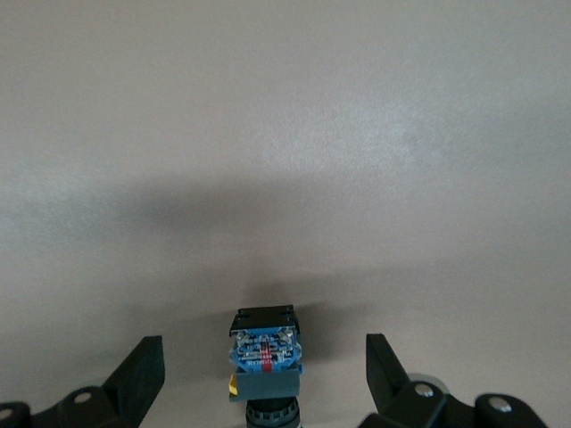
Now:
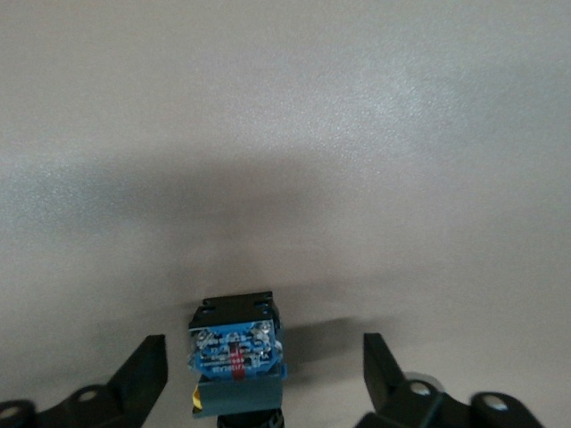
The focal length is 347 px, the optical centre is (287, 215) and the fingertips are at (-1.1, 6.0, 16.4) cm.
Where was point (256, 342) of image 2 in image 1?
[282, 343]
